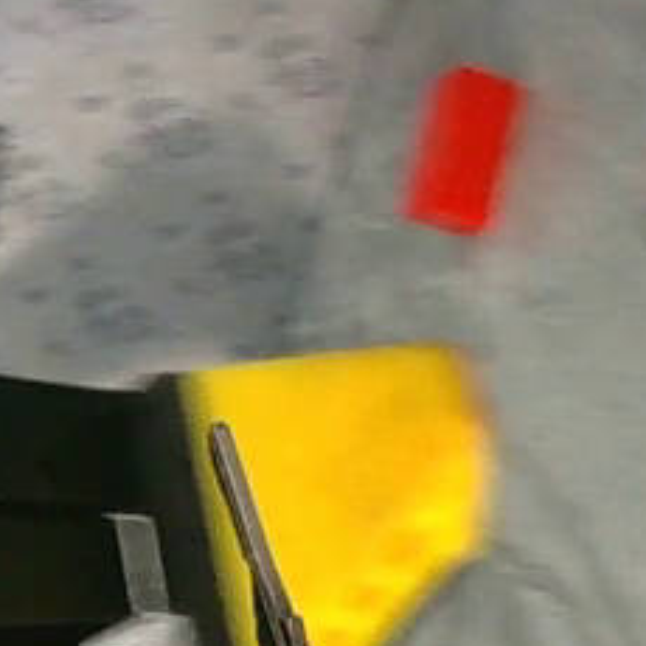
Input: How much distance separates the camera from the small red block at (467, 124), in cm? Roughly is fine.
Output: 43 centimetres
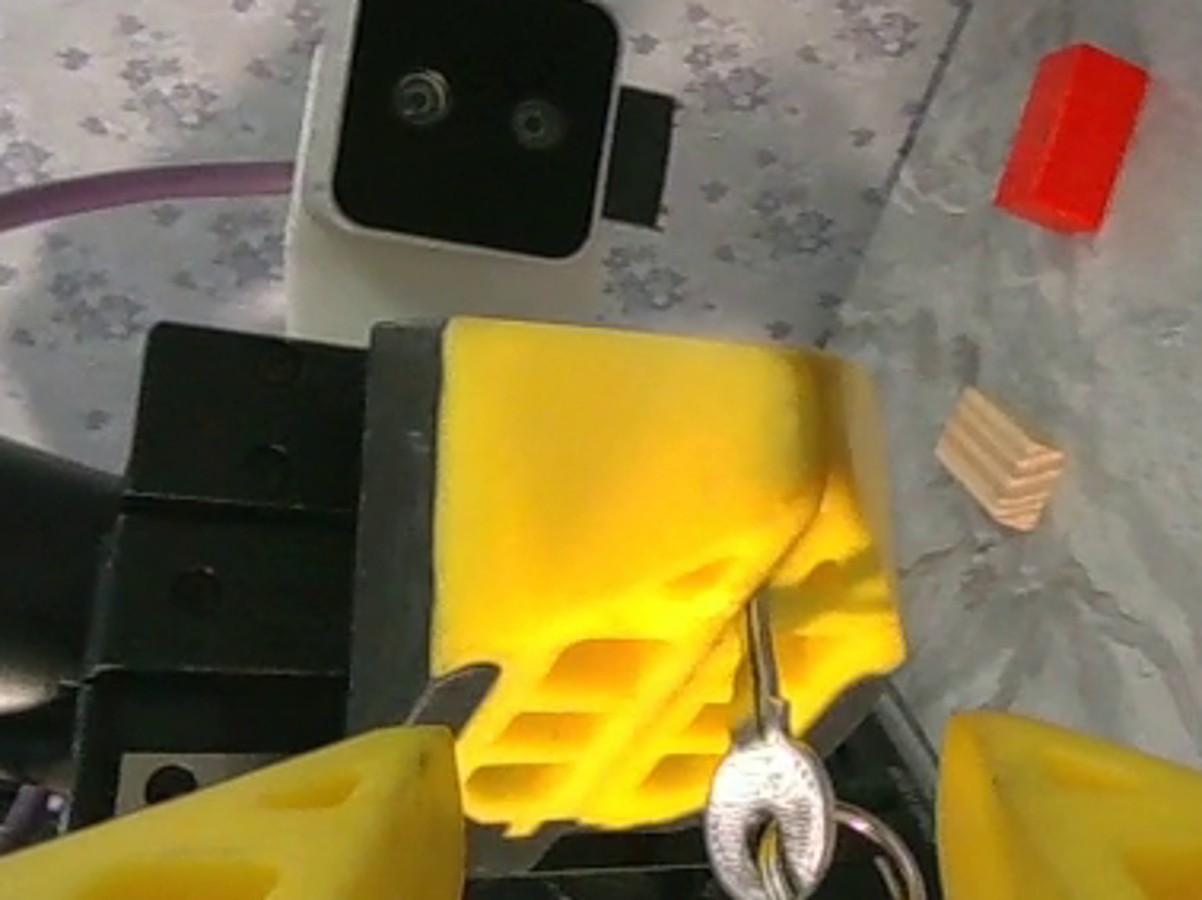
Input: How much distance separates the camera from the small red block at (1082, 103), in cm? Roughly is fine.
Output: 43 centimetres
